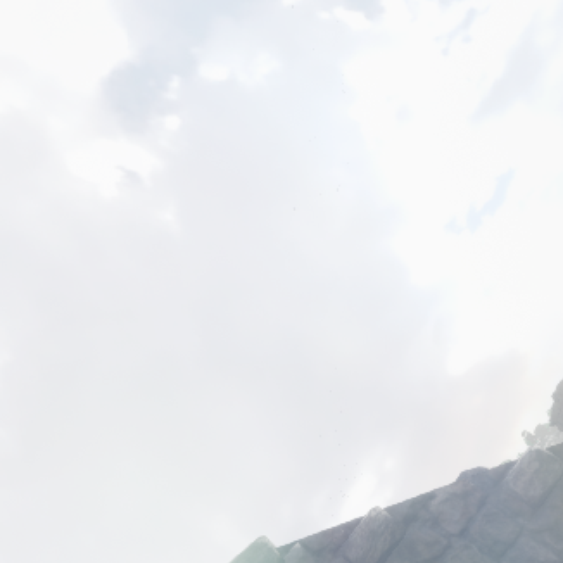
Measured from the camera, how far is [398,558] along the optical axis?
5.55 m

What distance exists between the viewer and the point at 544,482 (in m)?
5.59

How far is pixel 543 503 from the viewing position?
5.49m

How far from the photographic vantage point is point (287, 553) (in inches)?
234

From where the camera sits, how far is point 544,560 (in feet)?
16.8

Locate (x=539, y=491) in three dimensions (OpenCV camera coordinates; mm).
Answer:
(2789, 2277, 5541)

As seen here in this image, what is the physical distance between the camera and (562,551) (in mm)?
5143

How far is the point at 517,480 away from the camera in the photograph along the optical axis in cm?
568

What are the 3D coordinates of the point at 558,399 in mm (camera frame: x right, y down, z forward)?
(12319, 5370, 23501)

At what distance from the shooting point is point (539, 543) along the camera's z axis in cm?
526

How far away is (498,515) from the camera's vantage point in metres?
5.55
